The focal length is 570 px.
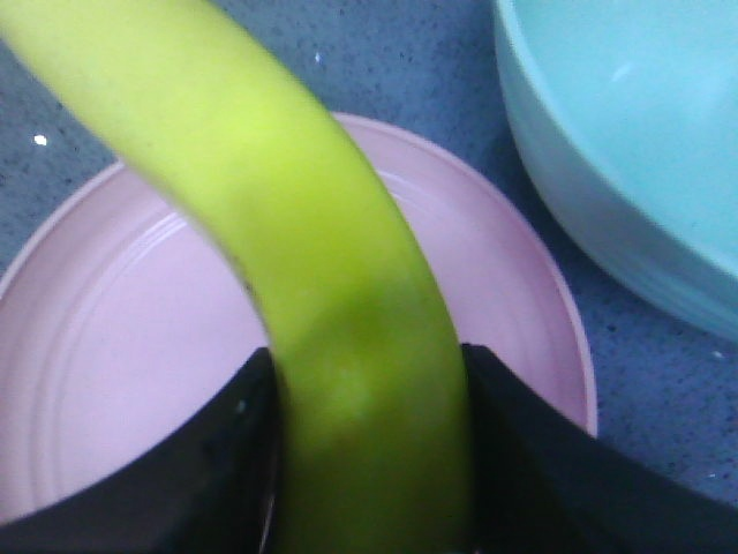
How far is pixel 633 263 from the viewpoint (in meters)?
0.142

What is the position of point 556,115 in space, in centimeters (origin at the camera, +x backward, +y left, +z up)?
(-12.7, -4.1, 3.1)

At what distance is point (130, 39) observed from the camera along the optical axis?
12.0 cm

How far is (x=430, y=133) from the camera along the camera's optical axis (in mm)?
236

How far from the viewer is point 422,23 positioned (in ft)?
0.852

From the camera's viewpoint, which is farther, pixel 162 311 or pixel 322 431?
pixel 162 311

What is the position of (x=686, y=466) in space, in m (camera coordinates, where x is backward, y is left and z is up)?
(-0.189, -0.105, -0.070)

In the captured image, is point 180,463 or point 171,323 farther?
point 171,323

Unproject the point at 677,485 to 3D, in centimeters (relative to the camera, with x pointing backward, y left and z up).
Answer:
(-6.8, -3.6, -2.7)

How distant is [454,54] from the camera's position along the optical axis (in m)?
0.251

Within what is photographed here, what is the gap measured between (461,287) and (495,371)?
4.00 inches

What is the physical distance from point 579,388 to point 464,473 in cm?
8.1

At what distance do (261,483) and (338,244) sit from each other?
0.044m

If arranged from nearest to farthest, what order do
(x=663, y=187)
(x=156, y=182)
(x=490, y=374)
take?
(x=490, y=374) → (x=156, y=182) → (x=663, y=187)

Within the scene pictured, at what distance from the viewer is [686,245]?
0.384 feet

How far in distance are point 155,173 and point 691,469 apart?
0.188 metres

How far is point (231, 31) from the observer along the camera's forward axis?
0.124 meters

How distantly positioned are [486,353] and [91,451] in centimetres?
14.9

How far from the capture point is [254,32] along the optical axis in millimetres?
262

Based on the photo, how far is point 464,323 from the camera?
0.201 m

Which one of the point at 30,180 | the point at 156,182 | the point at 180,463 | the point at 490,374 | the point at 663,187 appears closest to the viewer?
the point at 180,463

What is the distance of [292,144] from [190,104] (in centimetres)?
2.3

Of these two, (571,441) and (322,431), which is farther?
(322,431)
